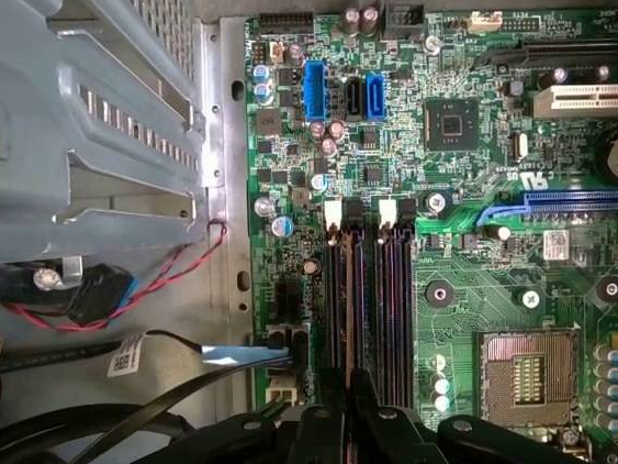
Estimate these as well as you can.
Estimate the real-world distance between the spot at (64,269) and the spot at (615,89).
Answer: 20.8 cm
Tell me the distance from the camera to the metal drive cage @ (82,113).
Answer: 8.8 cm
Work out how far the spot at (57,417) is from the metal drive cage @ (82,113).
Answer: 11.4 cm
